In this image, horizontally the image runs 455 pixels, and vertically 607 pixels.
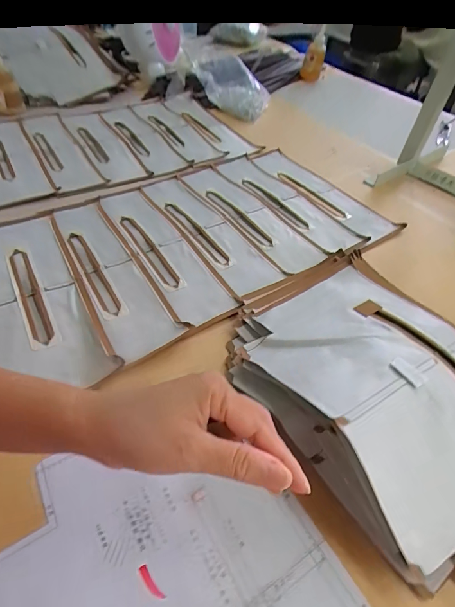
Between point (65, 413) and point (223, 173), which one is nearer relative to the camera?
point (65, 413)

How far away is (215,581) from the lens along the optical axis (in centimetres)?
28.7

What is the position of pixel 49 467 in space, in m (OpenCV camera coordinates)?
(-0.165, 0.152, 0.334)

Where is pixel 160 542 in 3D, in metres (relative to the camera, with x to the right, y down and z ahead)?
(-0.056, 0.200, 0.301)

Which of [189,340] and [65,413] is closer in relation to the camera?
[65,413]

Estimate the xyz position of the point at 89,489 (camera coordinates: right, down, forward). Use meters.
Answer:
(-0.125, 0.168, 0.325)

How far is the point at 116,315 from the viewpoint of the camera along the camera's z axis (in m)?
0.454

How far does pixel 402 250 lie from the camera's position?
1.936ft

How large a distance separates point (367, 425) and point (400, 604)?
13.6cm

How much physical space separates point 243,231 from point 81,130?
448 millimetres

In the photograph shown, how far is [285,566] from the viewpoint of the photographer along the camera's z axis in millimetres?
295

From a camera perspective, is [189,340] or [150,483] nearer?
[150,483]

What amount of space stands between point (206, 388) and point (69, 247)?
1.258ft

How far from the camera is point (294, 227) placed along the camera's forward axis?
0.612m

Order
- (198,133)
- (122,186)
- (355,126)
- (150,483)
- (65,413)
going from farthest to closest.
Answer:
(355,126) > (198,133) > (122,186) > (150,483) > (65,413)

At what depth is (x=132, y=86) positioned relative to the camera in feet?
2.976

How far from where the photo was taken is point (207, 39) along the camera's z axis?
1223 mm

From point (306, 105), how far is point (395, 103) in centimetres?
37.7

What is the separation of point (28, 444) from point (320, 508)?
255 millimetres

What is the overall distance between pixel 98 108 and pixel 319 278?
0.741m

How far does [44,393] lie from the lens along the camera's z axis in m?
0.229

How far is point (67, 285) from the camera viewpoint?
0.476 metres

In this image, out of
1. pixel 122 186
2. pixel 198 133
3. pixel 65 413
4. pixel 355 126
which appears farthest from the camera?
pixel 355 126
